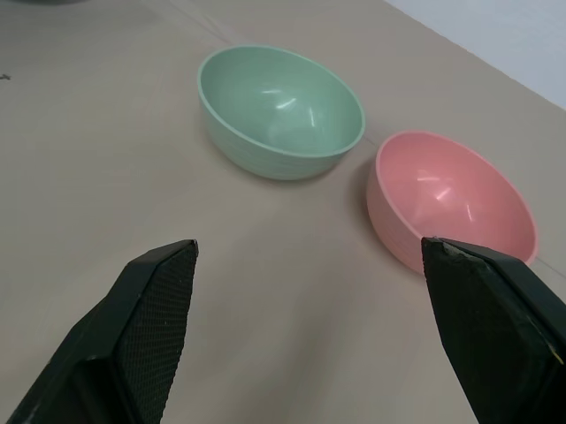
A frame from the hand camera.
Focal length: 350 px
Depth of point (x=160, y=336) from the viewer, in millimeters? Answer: Around 73 mm
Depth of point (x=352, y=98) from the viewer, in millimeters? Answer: Around 301 mm
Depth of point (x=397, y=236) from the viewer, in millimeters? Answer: Around 235 mm
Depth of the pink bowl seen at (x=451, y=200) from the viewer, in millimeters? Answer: Around 307 mm
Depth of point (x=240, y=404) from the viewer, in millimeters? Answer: Around 185 mm
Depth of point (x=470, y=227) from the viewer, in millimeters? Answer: Around 295 mm
